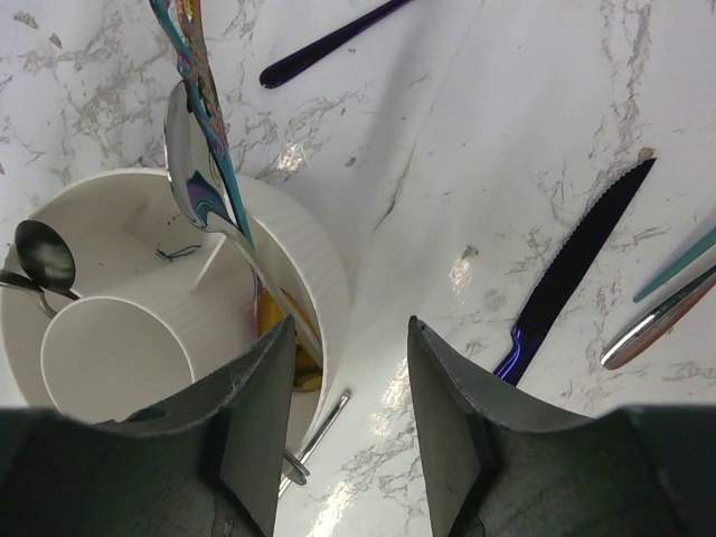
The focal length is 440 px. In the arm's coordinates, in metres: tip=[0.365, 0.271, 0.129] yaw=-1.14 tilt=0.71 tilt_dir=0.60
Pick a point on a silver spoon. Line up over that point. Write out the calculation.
Silver spoon: at (46, 257)
Going straight down, the gripper lands at: (378, 273)
Gap right in the picture: about -0.126 m
Gap up in the picture: about 0.020 m
Picture right, in the arm's axes = (cos(yaw), sin(yaw)) = (cos(-1.14), sin(-1.14)) = (0.418, -0.909)
Picture up, in the arm's axes = (-sin(yaw), cos(yaw)) = (0.909, 0.418)
Move = gap right * picture right + gap up * picture up = -0.126 * (0.418, -0.909) + 0.020 * (0.909, 0.418) = (-0.034, 0.123) m
Goal = tip + move = (0.365, 0.271) + (-0.034, 0.123) = (0.331, 0.394) m
Distance to move = sqrt((-0.034)^2 + 0.123^2) = 0.128 m
Lined up before moving (within 0.02 m)? 0.128 >= 0.02, so no
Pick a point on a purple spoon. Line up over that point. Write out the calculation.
Purple spoon: at (294, 64)
Going straight down, the gripper lands at: (378, 273)
Gap right in the picture: about -0.046 m
Gap up in the picture: about 0.117 m
Picture right, in the arm's axes = (cos(yaw), sin(yaw)) = (cos(-1.14), sin(-1.14)) = (0.418, -0.909)
Picture up, in the arm's axes = (-sin(yaw), cos(yaw)) = (0.909, 0.418)
Move = gap right * picture right + gap up * picture up = -0.046 * (0.418, -0.909) + 0.117 * (0.909, 0.418) = (0.087, 0.091) m
Goal = tip + move = (0.365, 0.271) + (0.087, 0.091) = (0.452, 0.362) m
Distance to move = sqrt(0.087^2 + 0.091^2) = 0.126 m
Lined up before moving (within 0.02 m)? 0.126 >= 0.02, so no
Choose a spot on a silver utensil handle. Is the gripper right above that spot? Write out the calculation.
Silver utensil handle: at (634, 340)
Going straight down, the gripper lands at: (378, 273)
Gap right in the picture: about 0.145 m
Gap up in the picture: about -0.036 m
Picture right, in the arm's axes = (cos(yaw), sin(yaw)) = (cos(-1.14), sin(-1.14)) = (0.418, -0.909)
Picture up, in the arm's axes = (-sin(yaw), cos(yaw)) = (0.909, 0.418)
Move = gap right * picture right + gap up * picture up = 0.145 * (0.418, -0.909) + (-0.036) * (0.909, 0.418) = (0.028, -0.147) m
Goal = tip + move = (0.365, 0.271) + (0.028, -0.147) = (0.393, 0.124) m
Distance to move = sqrt(0.028^2 + (-0.147)^2) = 0.150 m
Lined up (within 0.02 m)? 0.150 >= 0.02, so no
